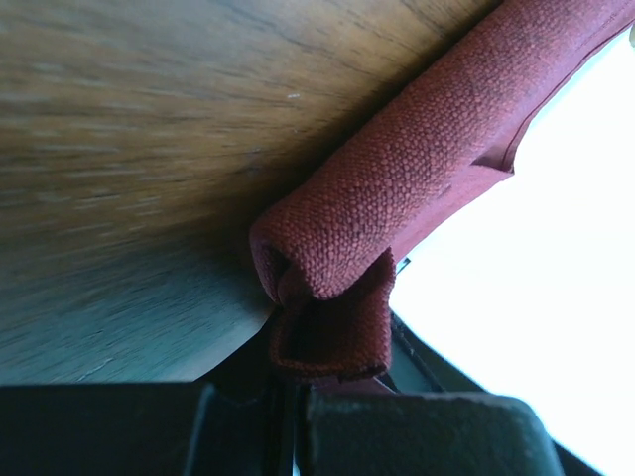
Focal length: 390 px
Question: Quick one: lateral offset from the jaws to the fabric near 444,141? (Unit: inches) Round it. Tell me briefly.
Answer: Around 1 inch to the right.

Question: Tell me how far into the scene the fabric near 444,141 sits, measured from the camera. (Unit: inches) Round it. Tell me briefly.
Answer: Around 3 inches.

